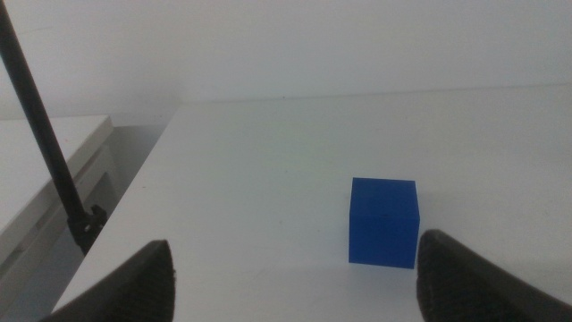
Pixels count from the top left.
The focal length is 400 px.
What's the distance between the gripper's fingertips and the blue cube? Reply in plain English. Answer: Approximately 199 mm.
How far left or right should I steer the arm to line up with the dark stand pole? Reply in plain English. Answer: Roughly 225 mm to the left.
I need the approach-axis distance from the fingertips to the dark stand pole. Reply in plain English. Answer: Around 297 mm to go.
